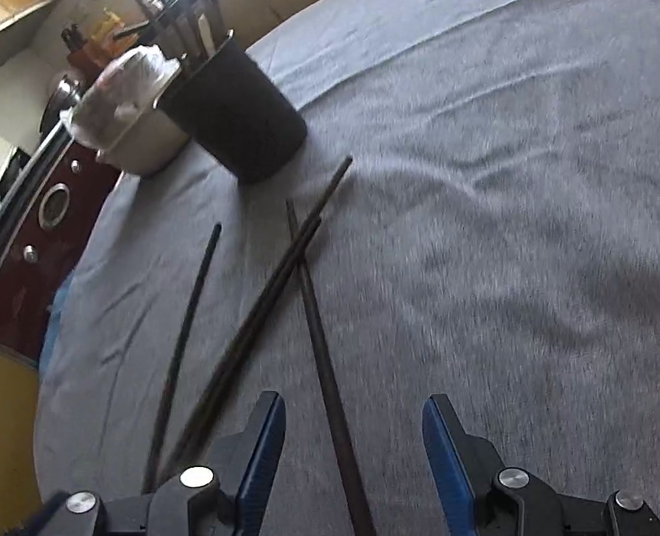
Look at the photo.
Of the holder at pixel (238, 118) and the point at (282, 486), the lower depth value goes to the point at (282, 486).
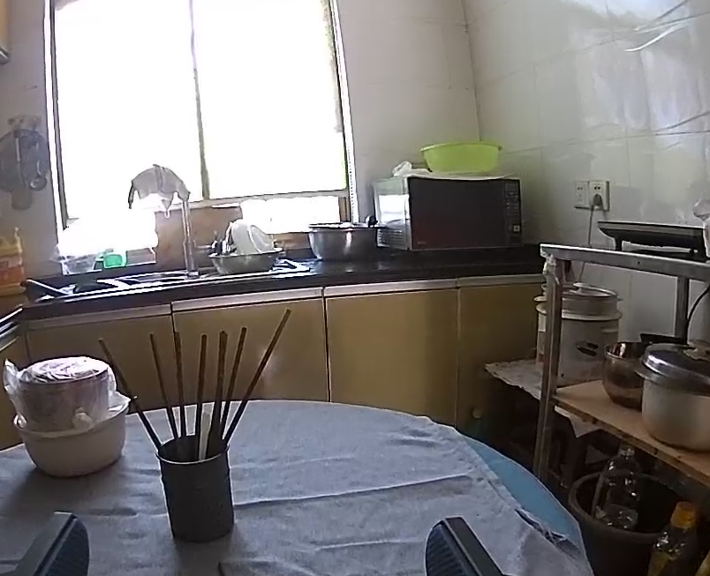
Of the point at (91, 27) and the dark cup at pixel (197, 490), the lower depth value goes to the dark cup at pixel (197, 490).
